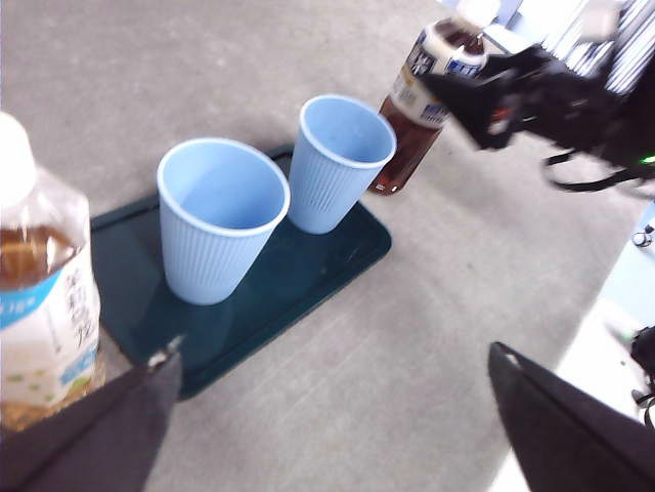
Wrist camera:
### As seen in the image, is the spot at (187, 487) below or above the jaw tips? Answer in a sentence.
The spot at (187, 487) appears below the jaw tips in the image.

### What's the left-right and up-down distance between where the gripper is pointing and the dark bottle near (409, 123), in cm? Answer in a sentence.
The in-plane displacement between the gripper axis and the dark bottle near (409, 123) amounts to 7.0 centimeters to the right and 2.5 centimeters up.

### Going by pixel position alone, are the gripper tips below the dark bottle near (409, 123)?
Yes.

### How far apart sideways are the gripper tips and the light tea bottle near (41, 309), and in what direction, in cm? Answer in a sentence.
The side-to-side move that centers the gripper on the light tea bottle near (41, 309) is 11.3 centimeters to the left.

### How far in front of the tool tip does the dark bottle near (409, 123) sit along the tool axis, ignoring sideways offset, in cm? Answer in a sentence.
The forward distance from the fingertips along the gripper's axis to the dark bottle near (409, 123) is 35.4 centimeters.

